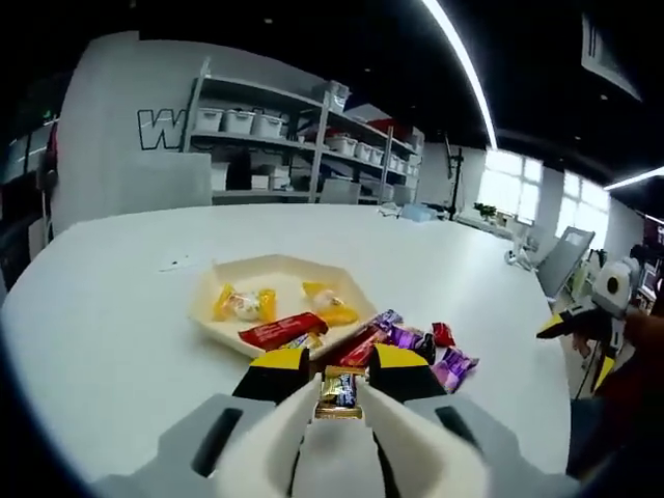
Report the depth value at the spot at pixel [263, 242]. (in cm) Just the number.
=> 48.4
Between the spot at pixel [469, 339] and the spot at pixel [251, 133], what's closest to the camera?
=> spot at pixel [469, 339]
Distance of the spot at pixel [471, 355] from the lens, in cm? Just the number.
=> 20.3
Checking: how far is the spot at pixel [503, 205] from the spot at pixel [263, 242], in cm? Just the number.
=> 560.3
